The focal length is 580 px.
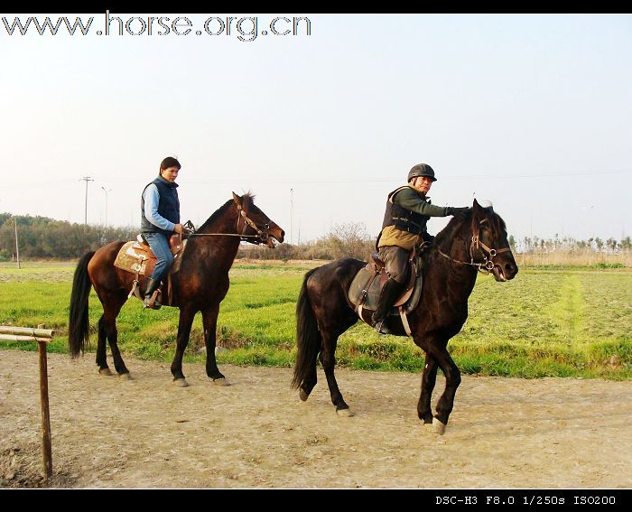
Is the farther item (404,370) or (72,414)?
(404,370)

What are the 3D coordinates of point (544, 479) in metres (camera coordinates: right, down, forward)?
(1.83, 1.79, 4.66)

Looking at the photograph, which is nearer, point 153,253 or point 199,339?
point 153,253

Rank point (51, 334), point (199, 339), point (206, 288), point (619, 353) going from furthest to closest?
point (199, 339)
point (619, 353)
point (206, 288)
point (51, 334)

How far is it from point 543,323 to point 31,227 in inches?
2513

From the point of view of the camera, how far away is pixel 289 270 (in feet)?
133

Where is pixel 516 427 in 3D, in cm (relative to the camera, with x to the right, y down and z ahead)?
(214, 183, 621)

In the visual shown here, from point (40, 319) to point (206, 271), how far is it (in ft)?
29.0

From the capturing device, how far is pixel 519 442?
224 inches

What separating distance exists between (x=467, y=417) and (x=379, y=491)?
8.48 feet

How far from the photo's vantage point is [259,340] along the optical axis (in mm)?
11797

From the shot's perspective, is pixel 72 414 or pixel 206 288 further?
pixel 206 288

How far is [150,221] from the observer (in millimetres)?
8219

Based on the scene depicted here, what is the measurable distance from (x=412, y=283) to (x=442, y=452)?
184cm

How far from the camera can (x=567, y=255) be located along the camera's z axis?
4903cm

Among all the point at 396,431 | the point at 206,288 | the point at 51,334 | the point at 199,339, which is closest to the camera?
the point at 51,334

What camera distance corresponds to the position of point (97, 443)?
555 centimetres

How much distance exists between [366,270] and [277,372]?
316 centimetres

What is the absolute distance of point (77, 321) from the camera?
353 inches

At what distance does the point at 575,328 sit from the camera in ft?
46.1

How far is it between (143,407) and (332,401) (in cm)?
228

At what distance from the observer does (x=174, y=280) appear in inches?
328

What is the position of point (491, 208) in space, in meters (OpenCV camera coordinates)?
(1.81, -0.49, 6.02)
